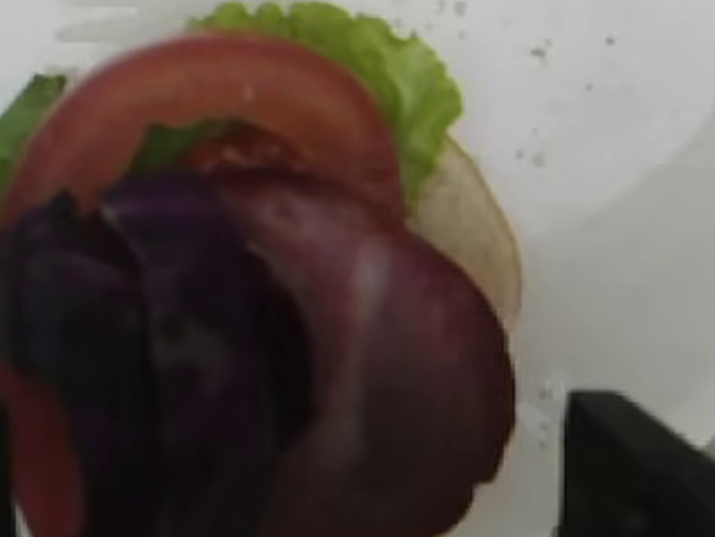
(1) If I drew a straight line from the purple cabbage near column 237, row 383 to the point at column 594, row 295, how long would it be?
Solution: ~84 mm
(2) how far is it the point at column 336, row 358 to the tomato slice near column 196, row 111
Solution: ~39 mm
(3) Depth-wise, which is further back, the point at column 223, row 347 or the point at column 522, row 324?
Solution: The point at column 522, row 324
(4) Need depth of the point at column 405, row 524 from the camera.
Solution: ~155 mm
(5) Estimate the camera's range to the purple cabbage near column 237, row 383.
Solution: ~134 mm
(6) Straight-line distance, the point at column 84, row 286 to the point at column 522, row 324?
Solution: ~91 mm
(7) Depth-wise, which is further back, the point at column 594, row 295 or the tomato slice near column 196, row 111?
Solution: The point at column 594, row 295
